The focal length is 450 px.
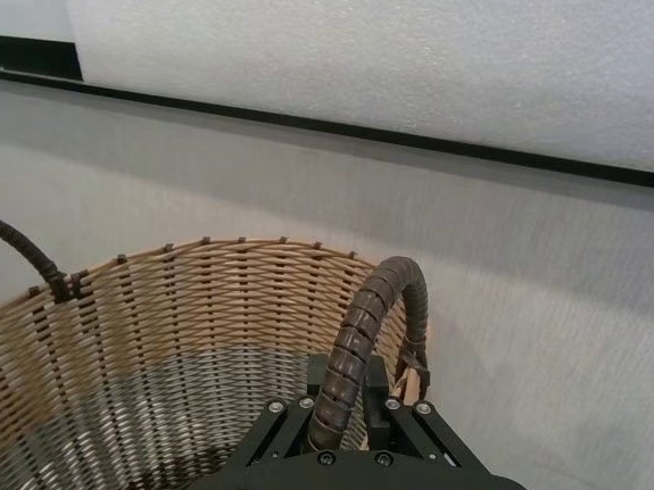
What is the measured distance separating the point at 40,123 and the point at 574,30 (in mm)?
741

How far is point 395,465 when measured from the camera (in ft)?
0.36

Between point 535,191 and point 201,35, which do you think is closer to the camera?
point 535,191

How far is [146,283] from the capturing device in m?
0.41

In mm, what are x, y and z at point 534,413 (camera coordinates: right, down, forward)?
(231, 188, 501)

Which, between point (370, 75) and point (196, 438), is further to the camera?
point (196, 438)

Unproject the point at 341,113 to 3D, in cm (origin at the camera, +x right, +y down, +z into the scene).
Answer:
(1.4, -12.6, 43.0)

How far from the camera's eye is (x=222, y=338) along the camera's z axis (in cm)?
45.7

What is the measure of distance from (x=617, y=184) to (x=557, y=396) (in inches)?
9.34

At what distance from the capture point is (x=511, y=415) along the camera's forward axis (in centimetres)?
51.7

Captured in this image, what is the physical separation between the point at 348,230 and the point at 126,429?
304mm

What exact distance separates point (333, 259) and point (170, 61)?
296 mm

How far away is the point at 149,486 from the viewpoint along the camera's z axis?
0.45m

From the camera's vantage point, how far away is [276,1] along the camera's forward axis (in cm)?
41.2

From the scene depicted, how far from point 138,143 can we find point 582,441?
65.7 centimetres

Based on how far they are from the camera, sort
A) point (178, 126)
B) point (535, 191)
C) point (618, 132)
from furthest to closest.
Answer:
1. point (178, 126)
2. point (535, 191)
3. point (618, 132)

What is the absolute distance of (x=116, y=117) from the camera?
611 mm

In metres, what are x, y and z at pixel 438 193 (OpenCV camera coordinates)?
(0.109, -0.050, 0.444)

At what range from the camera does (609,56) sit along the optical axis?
317mm

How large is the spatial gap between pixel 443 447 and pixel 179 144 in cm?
53.5

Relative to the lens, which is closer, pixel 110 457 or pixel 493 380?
pixel 110 457

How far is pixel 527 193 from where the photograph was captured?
1.330 ft

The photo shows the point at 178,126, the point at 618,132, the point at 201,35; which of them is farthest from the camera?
the point at 178,126
